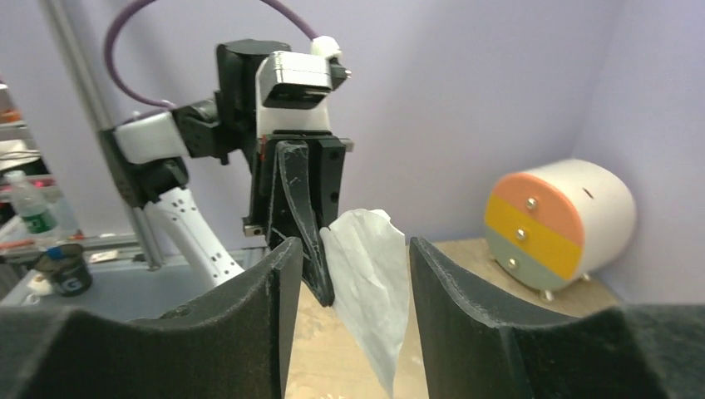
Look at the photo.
Q1. How far is pixel 303,212 from where the picture was taken (meters)? Reply in plain English.
A1. That's 0.270 meters.

Q2. How far away from the viewer does pixel 529,31 sit (meters)? Reply in plain English.
A2. Looks like 0.718 meters.

Q3. Tell me the distance from the viewpoint to pixel 668,22. In meters, please. Reply in plain English.
A3. 0.626 meters or so.

